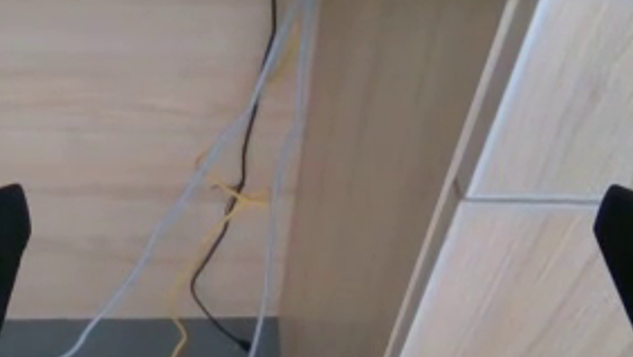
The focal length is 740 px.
Input: Compared with the point at x=99, y=7, is the point at x=131, y=322 closer to the camera? True or false?
Output: false
Input: Compared with the point at x=171, y=239, is the point at x=66, y=52 closer to the camera? True or false?
Output: true
Input: Compared with the point at x=485, y=248, is the point at x=19, y=133 closer to the camera? True or false?
Output: false
